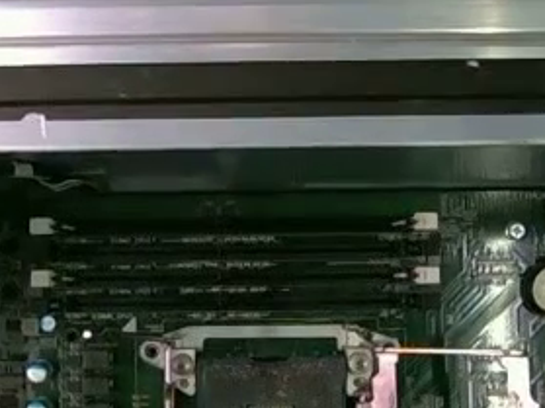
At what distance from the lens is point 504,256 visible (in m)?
0.318

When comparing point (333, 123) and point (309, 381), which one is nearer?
point (333, 123)

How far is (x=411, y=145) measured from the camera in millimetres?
168

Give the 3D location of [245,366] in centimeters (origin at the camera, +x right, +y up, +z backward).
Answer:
(-1.1, -6.4, -30.3)

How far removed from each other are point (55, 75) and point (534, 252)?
221mm

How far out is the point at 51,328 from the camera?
295 mm

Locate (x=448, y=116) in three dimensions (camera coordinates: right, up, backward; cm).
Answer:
(3.7, 1.8, -16.8)

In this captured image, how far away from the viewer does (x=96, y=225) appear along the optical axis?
30.7 centimetres

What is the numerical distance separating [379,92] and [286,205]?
14.9cm

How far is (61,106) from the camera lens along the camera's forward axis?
6.43 inches

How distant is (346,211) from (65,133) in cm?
16.8

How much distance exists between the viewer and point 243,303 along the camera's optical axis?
308 millimetres

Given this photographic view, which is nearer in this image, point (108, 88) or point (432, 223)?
point (108, 88)

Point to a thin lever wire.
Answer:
[446,352]

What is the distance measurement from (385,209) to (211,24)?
110mm

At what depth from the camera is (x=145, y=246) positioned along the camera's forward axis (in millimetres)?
308

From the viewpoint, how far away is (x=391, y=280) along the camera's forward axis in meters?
0.311

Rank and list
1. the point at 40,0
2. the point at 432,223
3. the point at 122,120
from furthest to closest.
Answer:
the point at 40,0
the point at 432,223
the point at 122,120
